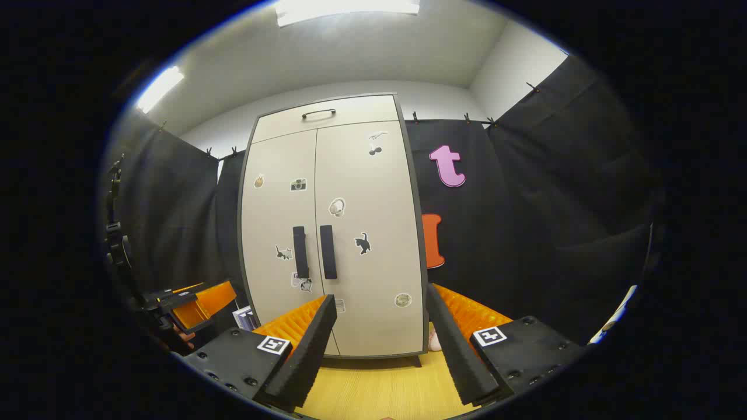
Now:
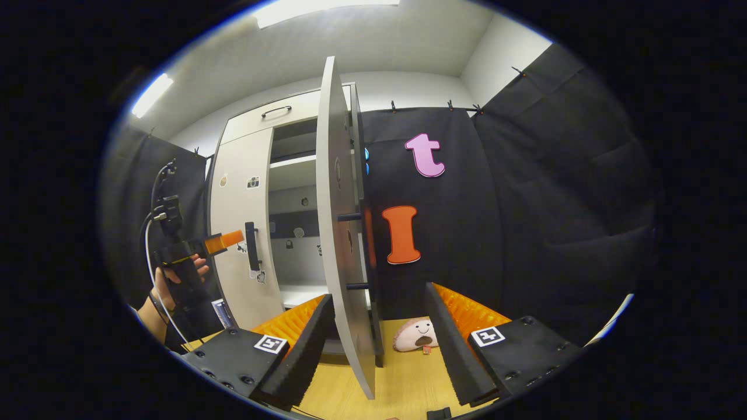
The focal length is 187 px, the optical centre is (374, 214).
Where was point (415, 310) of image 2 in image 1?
hidden
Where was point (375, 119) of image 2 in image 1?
hidden
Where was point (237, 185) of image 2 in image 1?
[277, 187]
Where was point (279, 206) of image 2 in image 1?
hidden
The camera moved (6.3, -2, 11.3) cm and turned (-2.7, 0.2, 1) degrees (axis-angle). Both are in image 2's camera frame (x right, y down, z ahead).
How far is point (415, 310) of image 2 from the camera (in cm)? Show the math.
Same point in image 1: hidden, so can't triangulate
Depth by eye ≈ 60.4 cm
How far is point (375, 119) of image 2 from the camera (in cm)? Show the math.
Same point in image 1: hidden, so can't triangulate
Depth by eye ≈ 69.3 cm
